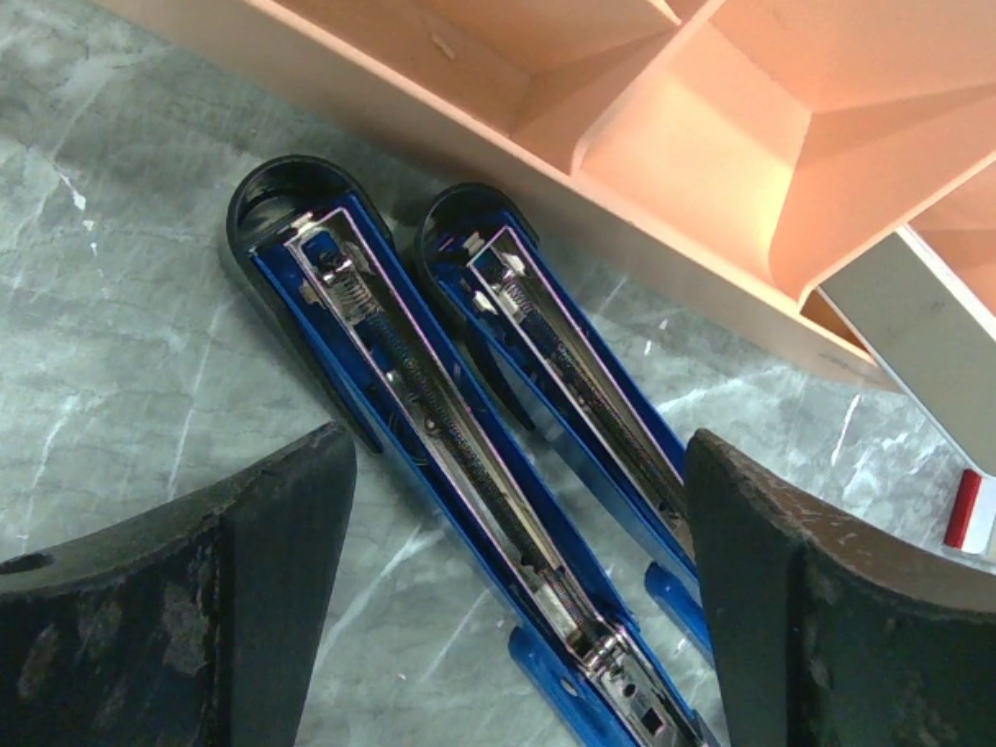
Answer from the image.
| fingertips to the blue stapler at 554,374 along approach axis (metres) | 0.021 |
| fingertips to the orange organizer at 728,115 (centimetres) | 10.3 |
